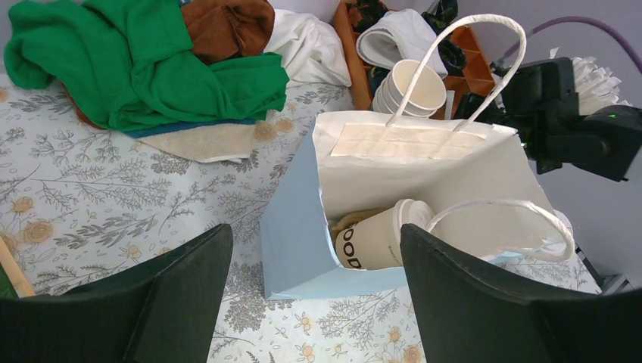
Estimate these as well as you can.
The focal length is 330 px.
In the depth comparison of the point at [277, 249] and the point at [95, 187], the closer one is the point at [277, 249].
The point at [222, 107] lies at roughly 436 millimetres from the camera.
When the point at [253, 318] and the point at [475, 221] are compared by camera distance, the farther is the point at [253, 318].
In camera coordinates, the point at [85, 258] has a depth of 385 millimetres.
